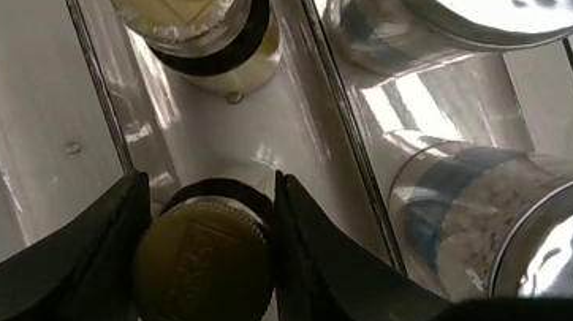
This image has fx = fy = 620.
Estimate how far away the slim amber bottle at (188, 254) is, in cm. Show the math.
Real size ≈ 2.5 cm
Edge pixels: (135, 254), (269, 256)
Size in pixels = sqrt((269 - 135)^2 + (256 - 254)^2) = 134 px
Distance = focal length * real size / size in pixels = 620 * 2.5 / 134 = 11.6 cm
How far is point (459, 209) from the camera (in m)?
0.173
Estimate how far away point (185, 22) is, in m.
0.125
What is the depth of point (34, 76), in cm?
28.7
